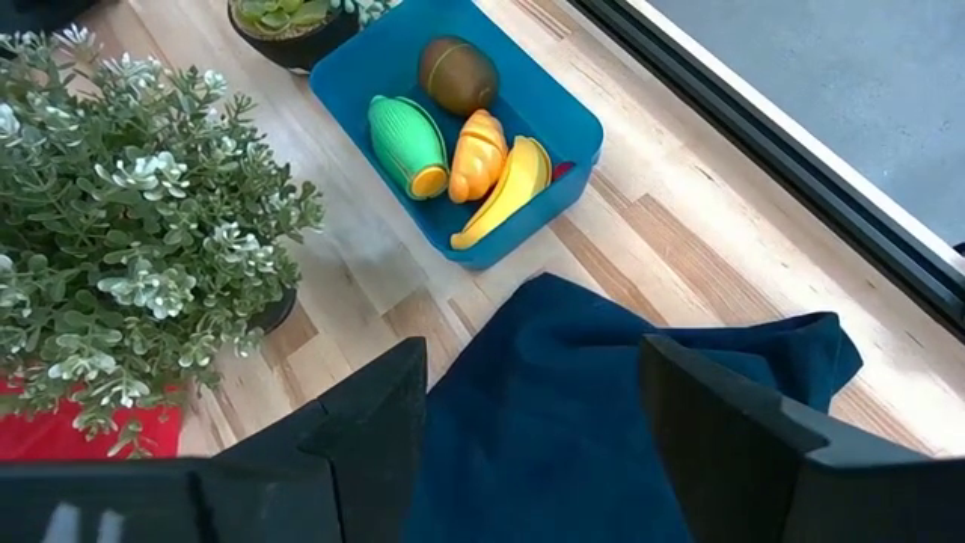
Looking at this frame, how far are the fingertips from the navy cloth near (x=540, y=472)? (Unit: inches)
~8.4 inches
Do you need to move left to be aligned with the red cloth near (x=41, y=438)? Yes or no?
Yes
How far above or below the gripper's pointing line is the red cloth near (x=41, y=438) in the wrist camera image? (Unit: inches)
Down 6.8 inches
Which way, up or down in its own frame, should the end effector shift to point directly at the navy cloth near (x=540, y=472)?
Down
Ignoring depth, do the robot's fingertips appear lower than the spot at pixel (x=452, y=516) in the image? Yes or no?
No
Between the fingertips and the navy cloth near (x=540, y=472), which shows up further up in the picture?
The fingertips
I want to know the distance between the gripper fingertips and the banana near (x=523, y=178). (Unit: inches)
~9.5 inches
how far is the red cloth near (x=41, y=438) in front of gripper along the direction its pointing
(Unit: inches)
~7.1 inches
